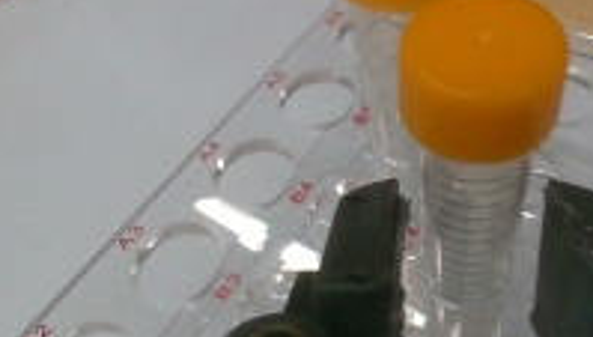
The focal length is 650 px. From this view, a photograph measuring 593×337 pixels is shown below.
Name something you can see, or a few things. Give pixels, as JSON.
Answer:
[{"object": "clear rack", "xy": [96, 323]}]

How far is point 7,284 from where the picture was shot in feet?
0.72

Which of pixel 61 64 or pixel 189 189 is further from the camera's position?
pixel 61 64

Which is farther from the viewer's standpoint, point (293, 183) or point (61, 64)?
point (61, 64)

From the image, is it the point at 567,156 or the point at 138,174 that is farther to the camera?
the point at 138,174

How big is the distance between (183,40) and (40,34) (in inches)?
2.57

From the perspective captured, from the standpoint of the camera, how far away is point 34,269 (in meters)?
0.22

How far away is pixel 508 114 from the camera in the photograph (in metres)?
0.07

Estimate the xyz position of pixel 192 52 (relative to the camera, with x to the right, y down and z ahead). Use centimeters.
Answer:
(-4.1, -4.7, 27.9)

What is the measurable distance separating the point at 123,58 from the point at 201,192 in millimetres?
85

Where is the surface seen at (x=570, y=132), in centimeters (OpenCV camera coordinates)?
(9.6, -1.3, 21.5)

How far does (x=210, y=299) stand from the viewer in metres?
0.20

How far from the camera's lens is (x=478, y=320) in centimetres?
9.8

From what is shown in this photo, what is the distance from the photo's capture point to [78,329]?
0.667 feet

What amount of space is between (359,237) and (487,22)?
2.9 cm

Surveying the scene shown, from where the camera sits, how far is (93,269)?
0.710 ft

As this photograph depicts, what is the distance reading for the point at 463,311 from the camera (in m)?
0.10
